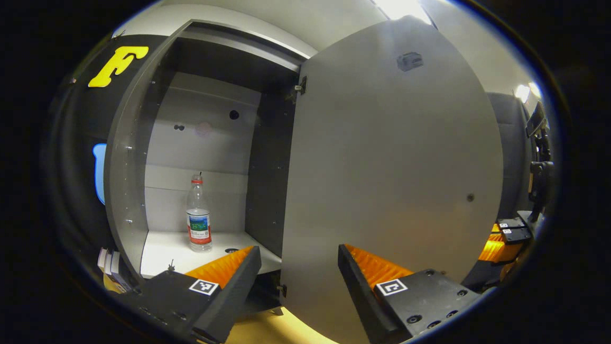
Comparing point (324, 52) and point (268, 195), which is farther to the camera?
point (268, 195)

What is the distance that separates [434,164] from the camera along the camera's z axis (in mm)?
158

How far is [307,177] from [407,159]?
0.18m

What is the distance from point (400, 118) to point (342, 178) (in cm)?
13.6

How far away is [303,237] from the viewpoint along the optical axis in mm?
310

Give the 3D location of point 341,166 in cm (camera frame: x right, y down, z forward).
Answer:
(5.8, -1.0, 26.4)

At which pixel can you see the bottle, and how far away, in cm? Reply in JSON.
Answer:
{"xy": [198, 215], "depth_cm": 34.1}

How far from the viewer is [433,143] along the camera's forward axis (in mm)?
159

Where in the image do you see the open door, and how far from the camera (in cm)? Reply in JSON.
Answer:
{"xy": [390, 176], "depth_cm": 20.2}

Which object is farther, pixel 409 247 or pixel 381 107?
pixel 381 107

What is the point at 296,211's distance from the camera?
334mm

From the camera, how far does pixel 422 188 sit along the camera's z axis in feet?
0.55

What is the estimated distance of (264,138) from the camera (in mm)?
499

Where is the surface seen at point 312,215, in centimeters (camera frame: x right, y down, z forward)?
(1.3, 9.1, 30.0)

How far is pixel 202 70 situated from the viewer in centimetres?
37.8

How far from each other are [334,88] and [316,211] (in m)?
0.26

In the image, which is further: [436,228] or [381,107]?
[381,107]

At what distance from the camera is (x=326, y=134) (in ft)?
0.96

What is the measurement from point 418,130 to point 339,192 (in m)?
0.16

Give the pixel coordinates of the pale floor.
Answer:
(281, 333)
